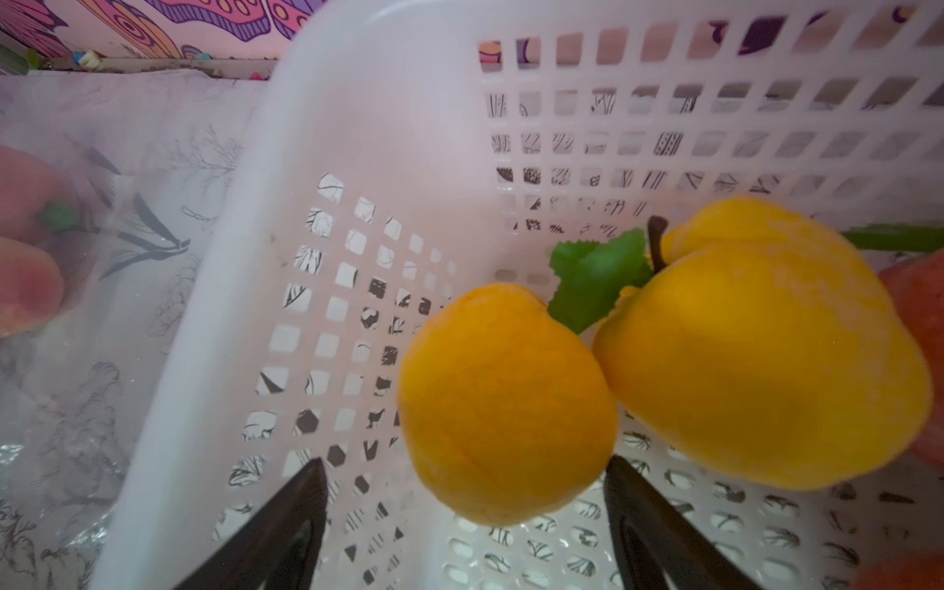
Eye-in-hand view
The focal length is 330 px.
**Determine whether the larger yellow fruit is within 10 cm of the end-effector fingertips.**
Yes

**Are the gripper and the peach aligned to within 1 cm?**
No

**Tell me how far into the scene the peach sits, measured from the camera.**
8.5 cm.

